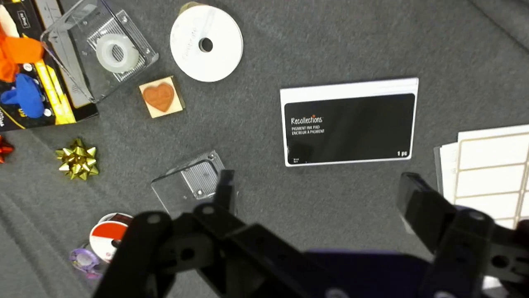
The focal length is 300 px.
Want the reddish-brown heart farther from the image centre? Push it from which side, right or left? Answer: right
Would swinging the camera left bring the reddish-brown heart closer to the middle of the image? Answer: yes
